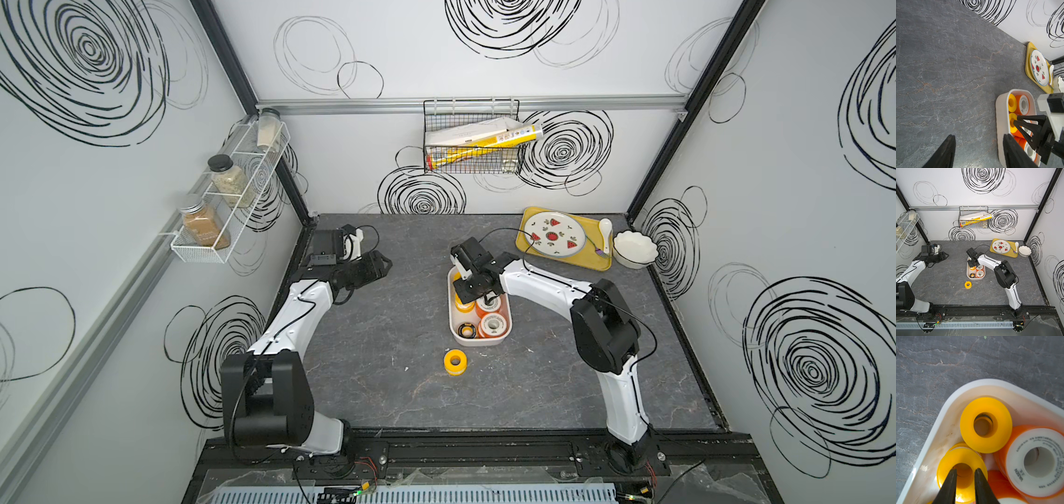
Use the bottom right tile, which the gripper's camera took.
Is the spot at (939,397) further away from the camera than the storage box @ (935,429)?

Yep.

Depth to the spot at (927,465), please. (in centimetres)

Around 9.9 centimetres.

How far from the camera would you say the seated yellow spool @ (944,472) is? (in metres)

Around 0.102 metres.

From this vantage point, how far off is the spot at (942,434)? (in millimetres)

Around 99 millimetres.

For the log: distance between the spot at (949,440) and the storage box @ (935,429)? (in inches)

Around 2.4 inches.

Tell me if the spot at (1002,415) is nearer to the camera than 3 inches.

Nope.

